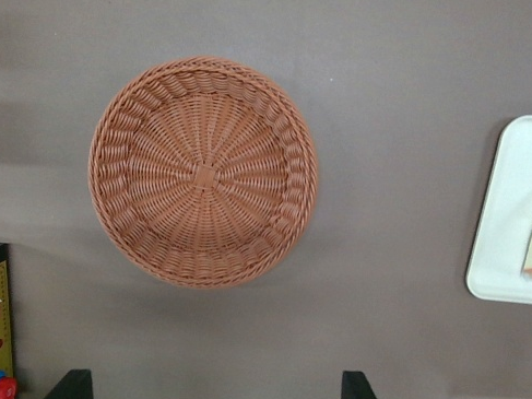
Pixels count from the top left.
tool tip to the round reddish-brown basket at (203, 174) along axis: 0.435 m.
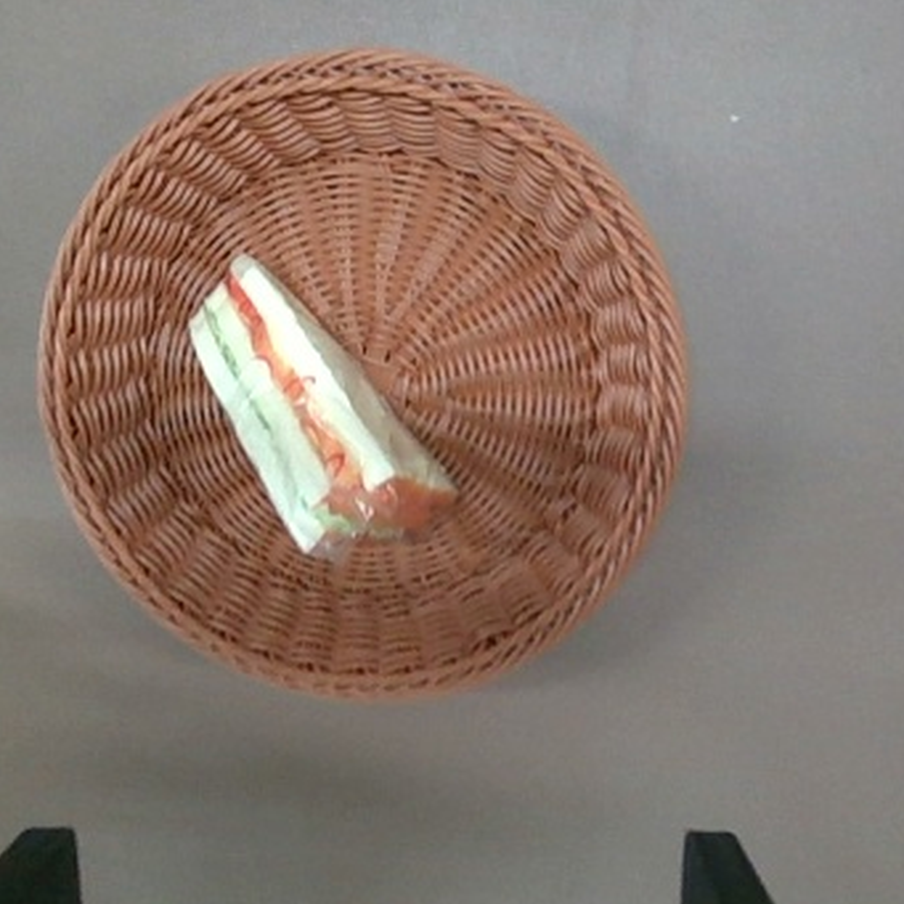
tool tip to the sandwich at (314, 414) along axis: 0.267 m.
